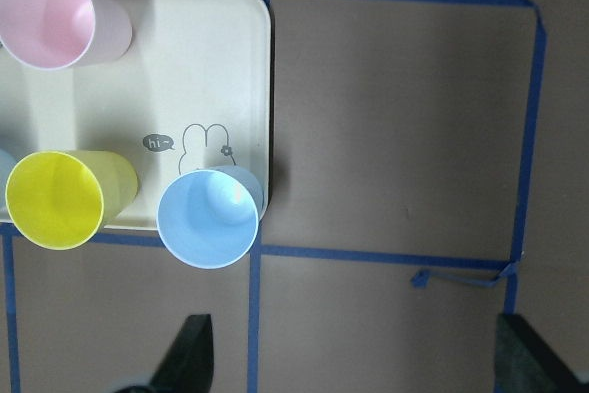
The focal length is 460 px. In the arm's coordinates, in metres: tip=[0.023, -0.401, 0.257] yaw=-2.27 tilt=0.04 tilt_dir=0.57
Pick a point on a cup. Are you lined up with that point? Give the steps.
Cup: pixel (63, 194)
Spot straight below the gripper: (349, 189)
Error right in the picture ~ -0.246 m
Error up in the picture ~ 0.006 m
Picture right, in the arm's axes = (cos(yaw), sin(yaw)) = (cos(-2.27), sin(-2.27)) = (-0.644, -0.765)
Picture up, in the arm's axes = (-sin(yaw), cos(yaw)) = (0.765, -0.644)
Move = error right * picture right + error up * picture up = -0.246 * (-0.644, -0.765) + 0.006 * (0.765, -0.644) = (0.163, 0.184) m
Target = tip + move = (0.023, -0.401) + (0.163, 0.184) = (0.186, -0.217) m
Distance to move = sqrt(0.163**2 + 0.184**2) = 0.246 m
Lined up (within 0.02 m)? 0.246 >= 0.02, so no
